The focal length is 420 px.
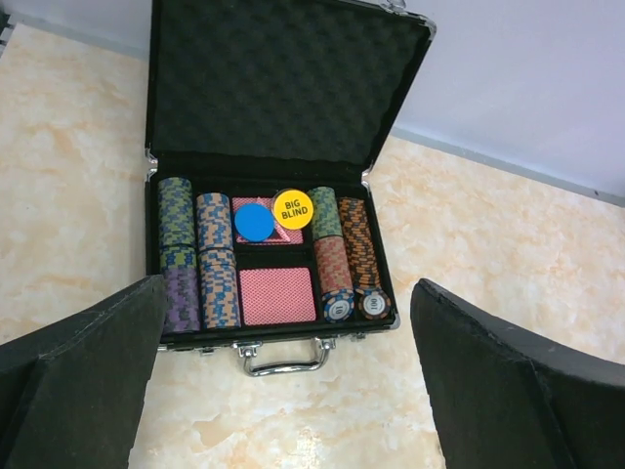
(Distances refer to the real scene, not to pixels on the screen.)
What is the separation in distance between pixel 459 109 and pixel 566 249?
31.8cm

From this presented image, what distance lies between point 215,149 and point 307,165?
12.5 cm

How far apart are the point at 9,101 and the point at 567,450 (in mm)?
610

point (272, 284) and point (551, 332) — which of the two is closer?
point (272, 284)

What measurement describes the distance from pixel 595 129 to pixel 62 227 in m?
0.814

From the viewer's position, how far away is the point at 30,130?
47.7cm

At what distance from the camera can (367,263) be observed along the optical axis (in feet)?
1.773

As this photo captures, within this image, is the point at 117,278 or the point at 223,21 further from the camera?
the point at 117,278

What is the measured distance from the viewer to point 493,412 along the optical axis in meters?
0.088

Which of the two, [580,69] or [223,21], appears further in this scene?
[580,69]

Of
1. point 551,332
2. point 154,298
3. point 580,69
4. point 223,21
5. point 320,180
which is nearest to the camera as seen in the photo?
point 154,298

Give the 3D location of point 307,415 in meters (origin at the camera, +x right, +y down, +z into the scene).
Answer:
(-0.007, 0.206, 0.479)

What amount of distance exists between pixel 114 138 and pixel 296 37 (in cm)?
25.9

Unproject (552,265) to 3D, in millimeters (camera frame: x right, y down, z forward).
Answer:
(402, 52, 734)

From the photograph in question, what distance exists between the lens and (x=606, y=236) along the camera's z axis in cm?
82.4

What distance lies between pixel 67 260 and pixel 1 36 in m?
0.325

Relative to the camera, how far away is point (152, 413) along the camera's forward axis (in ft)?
1.370

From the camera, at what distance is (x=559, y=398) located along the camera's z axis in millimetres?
68

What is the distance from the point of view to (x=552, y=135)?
0.742 meters

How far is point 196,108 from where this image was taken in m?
0.462

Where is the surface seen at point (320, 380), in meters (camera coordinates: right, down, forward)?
(0.009, 0.173, 0.501)

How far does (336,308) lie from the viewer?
0.513m

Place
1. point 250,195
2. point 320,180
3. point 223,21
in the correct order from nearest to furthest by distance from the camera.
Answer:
1. point 223,21
2. point 250,195
3. point 320,180
